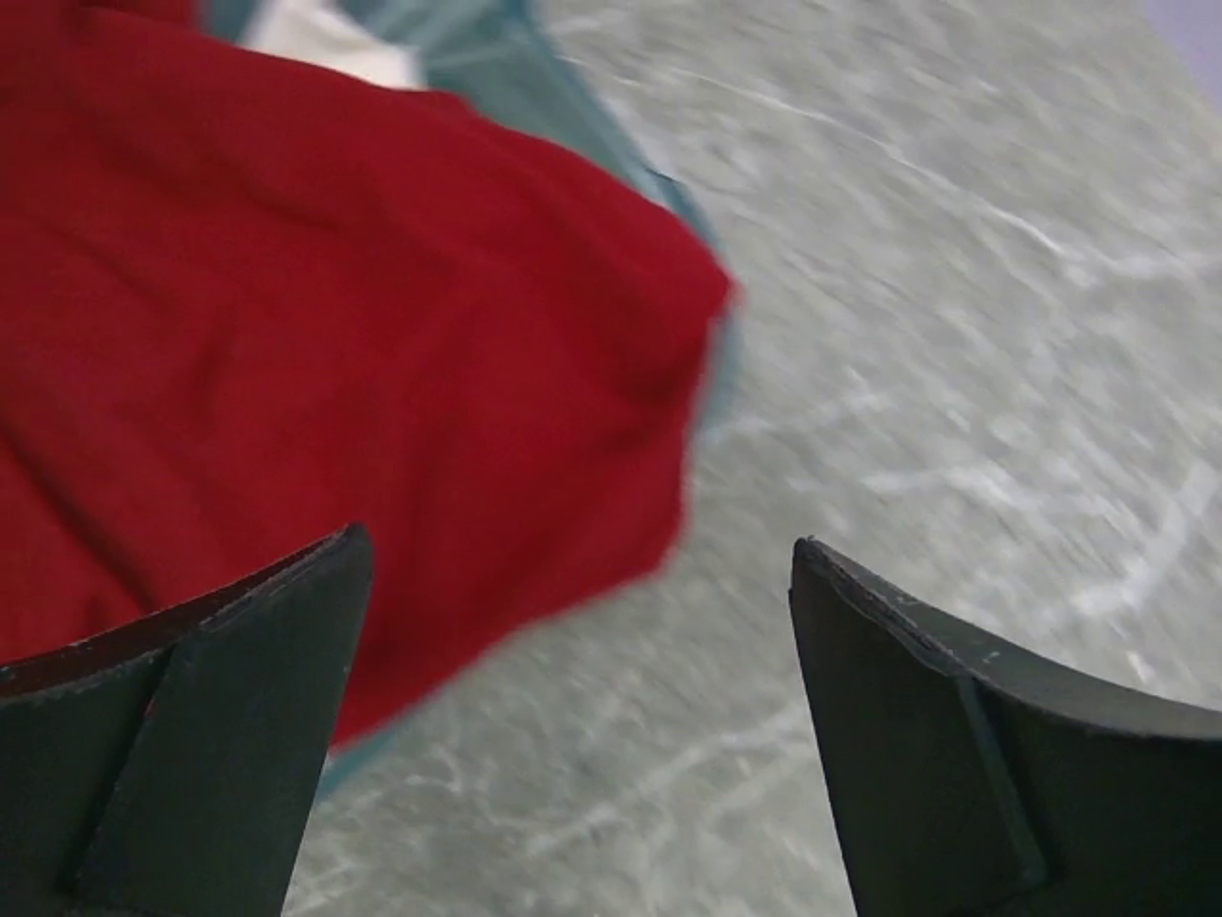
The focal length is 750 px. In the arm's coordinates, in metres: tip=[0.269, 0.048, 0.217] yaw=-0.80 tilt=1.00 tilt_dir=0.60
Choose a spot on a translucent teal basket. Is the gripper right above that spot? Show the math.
Translucent teal basket: pixel (482, 48)
Where the gripper would land: (487, 541)
Gap right in the image ≈ -0.009 m
Gap up in the image ≈ 0.236 m
Image right, in the arm's axes = (cos(yaw), sin(yaw)) = (cos(-0.80), sin(-0.80)) = (0.697, -0.717)
Image up, in the arm's axes = (-sin(yaw), cos(yaw)) = (0.717, 0.697)
Move = gap right × image right + gap up × image up = -0.009 × (0.697, -0.717) + 0.236 × (0.717, 0.697) = (0.163, 0.171) m
Goal = tip + move = (0.269, 0.048) + (0.163, 0.171) = (0.432, 0.219) m
Distance to move = √(0.163² + 0.171²) = 0.236 m
Lined up (within 0.02 m)? 0.236 ≥ 0.02, so no
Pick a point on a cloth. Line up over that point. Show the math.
Cloth: pixel (298, 29)
Where the gripper would land: (487, 541)
Gap right in the image ≈ -0.080 m
Gap up in the image ≈ 0.183 m
Image right, in the arm's axes = (cos(yaw), sin(yaw)) = (cos(-0.80), sin(-0.80)) = (0.697, -0.717)
Image up, in the arm's axes = (-sin(yaw), cos(yaw)) = (0.717, 0.697)
Move = gap right × image right + gap up × image up = -0.080 × (0.697, -0.717) + 0.183 × (0.717, 0.697) = (0.075, 0.185) m
Goal = tip + move = (0.269, 0.048) + (0.075, 0.185) = (0.344, 0.233) m
Distance to move = √(0.075² + 0.185²) = 0.200 m
Lined up to begin with (within 0.02 m)? 0.200 ≥ 0.02, so no
